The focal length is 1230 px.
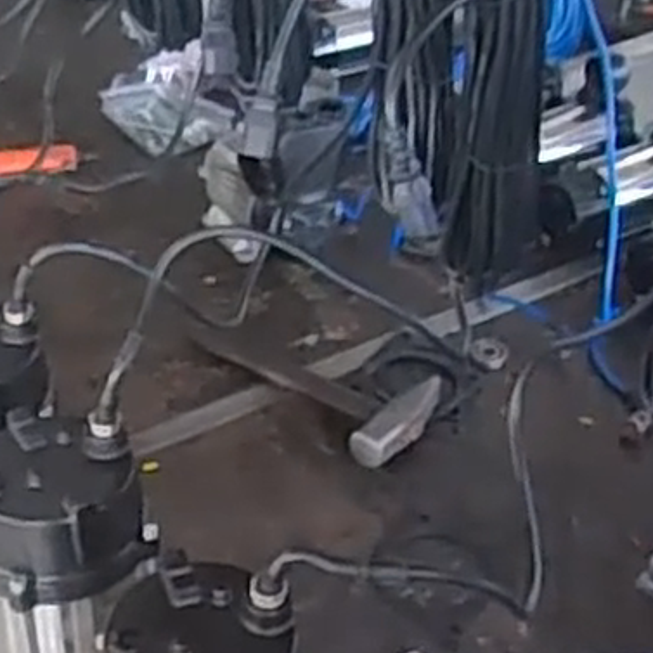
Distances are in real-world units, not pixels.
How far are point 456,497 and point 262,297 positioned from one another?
38.4 centimetres

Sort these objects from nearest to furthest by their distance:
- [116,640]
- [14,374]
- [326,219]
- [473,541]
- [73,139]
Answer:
[116,640], [14,374], [473,541], [326,219], [73,139]

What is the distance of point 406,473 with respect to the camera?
1.205m

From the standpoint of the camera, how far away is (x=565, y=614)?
3.438ft

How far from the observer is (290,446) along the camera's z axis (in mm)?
1233

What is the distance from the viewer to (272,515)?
1.165m

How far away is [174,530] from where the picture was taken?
1120mm

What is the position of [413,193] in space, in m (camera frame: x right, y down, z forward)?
(0.049, -0.076, 0.703)

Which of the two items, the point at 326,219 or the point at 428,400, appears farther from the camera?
the point at 326,219

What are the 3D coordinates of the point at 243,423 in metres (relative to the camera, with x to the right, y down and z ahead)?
(-0.085, 0.099, 1.253)

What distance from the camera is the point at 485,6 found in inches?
29.71

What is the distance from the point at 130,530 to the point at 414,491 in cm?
42.3

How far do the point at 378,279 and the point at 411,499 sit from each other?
17.08 inches

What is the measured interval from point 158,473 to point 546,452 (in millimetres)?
395

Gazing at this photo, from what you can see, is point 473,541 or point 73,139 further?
point 73,139

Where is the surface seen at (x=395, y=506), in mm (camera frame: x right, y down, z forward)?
(65, 171, 1174)

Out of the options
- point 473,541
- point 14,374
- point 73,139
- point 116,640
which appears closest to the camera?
point 116,640

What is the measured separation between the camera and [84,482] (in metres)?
0.816

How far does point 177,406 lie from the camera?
1.261m

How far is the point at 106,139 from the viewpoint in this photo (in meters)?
1.752

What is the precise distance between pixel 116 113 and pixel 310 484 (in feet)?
2.587

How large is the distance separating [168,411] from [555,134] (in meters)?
0.736
